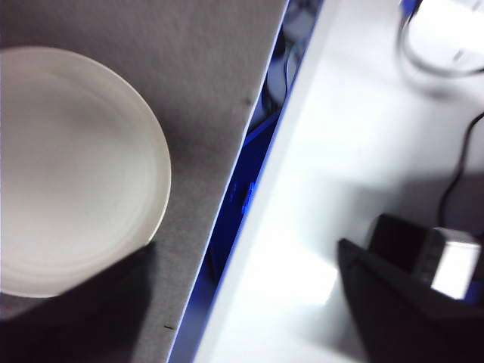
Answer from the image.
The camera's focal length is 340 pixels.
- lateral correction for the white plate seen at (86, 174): left: 14 centimeters
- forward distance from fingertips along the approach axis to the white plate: 18 centimeters
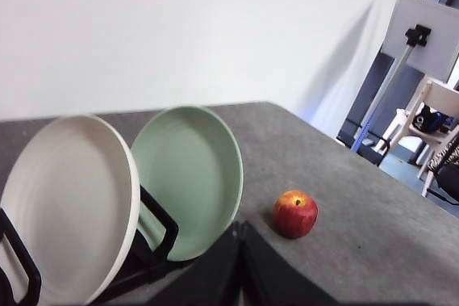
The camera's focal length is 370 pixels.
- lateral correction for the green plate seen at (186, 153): left: 7 centimeters
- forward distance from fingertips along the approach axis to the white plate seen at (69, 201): 26 centimeters
